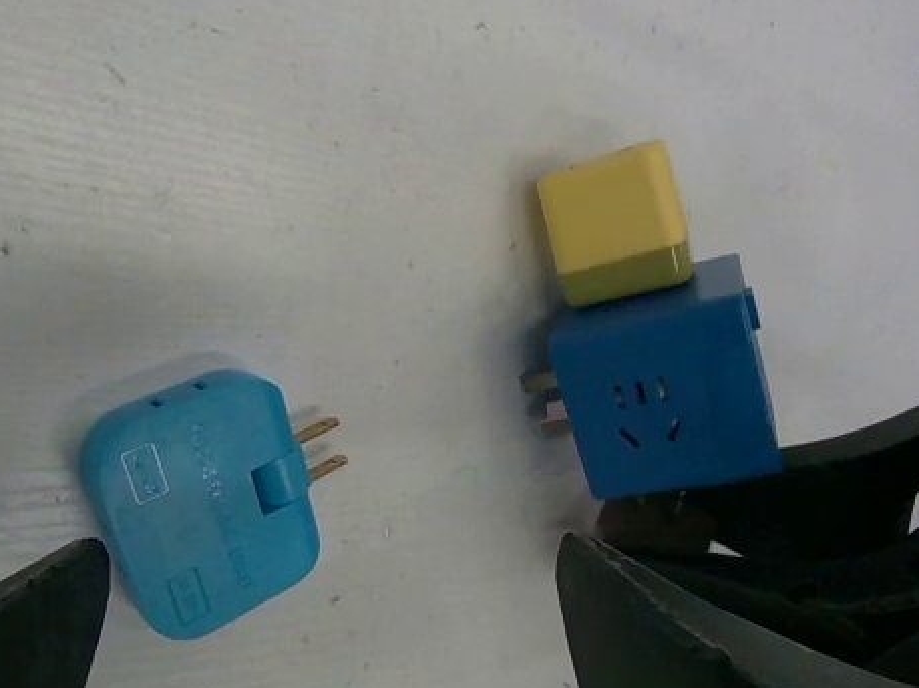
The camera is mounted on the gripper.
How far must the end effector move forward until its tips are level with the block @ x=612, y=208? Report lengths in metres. 0.133 metres along the approach axis.
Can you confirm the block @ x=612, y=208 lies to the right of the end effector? yep
